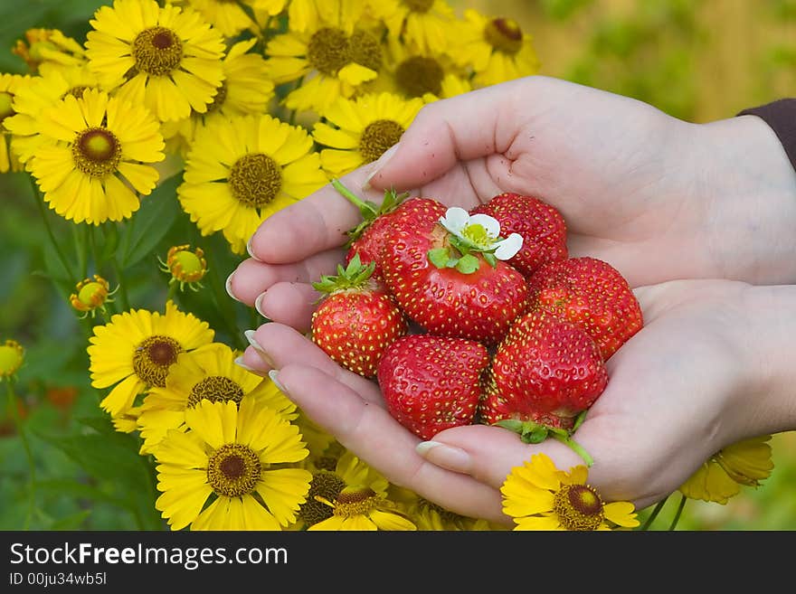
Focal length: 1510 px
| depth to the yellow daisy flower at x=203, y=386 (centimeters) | 46.6 |
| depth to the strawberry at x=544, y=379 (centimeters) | 45.3 |
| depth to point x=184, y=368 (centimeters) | 46.6 |
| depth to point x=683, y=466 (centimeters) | 45.4 |
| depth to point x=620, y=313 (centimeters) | 49.1 |
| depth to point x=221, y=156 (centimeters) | 51.4 |
